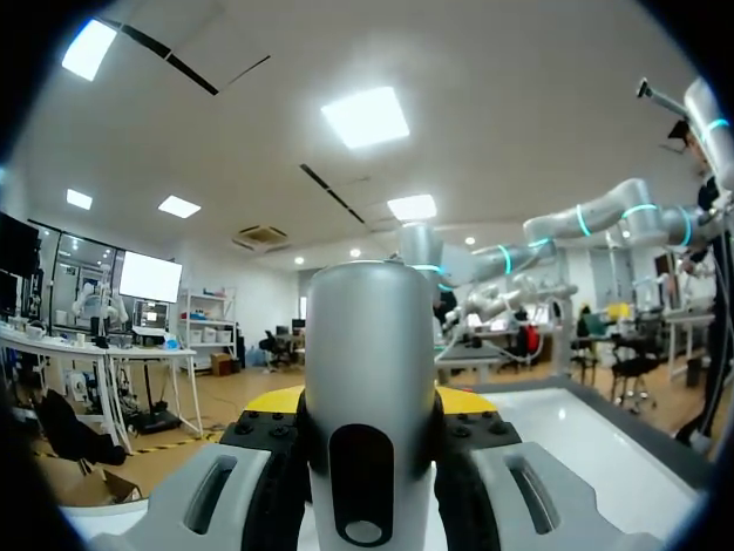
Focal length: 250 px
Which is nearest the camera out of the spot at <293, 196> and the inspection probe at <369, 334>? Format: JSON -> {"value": "inspection probe at <369, 334>"}
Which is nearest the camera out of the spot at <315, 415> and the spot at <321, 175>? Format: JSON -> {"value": "spot at <315, 415>"}
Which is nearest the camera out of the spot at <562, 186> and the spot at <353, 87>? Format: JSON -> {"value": "spot at <353, 87>"}
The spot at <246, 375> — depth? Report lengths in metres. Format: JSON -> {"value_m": 3.87}
